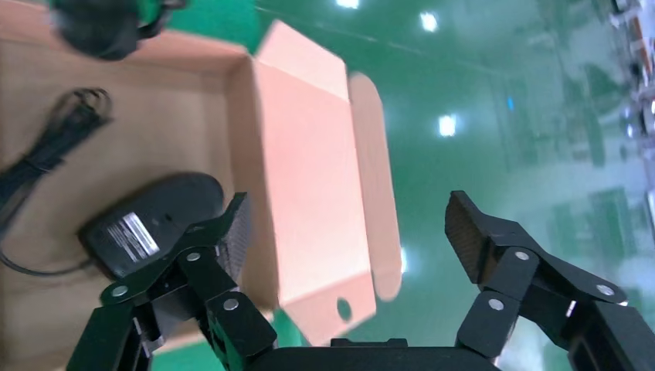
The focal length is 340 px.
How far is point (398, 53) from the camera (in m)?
0.531
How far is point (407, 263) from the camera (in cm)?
46.0
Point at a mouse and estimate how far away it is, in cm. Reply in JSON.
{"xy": [150, 224], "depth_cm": 23.9}
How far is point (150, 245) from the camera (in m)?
0.236
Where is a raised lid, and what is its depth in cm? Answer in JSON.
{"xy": [309, 171], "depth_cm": 35.3}
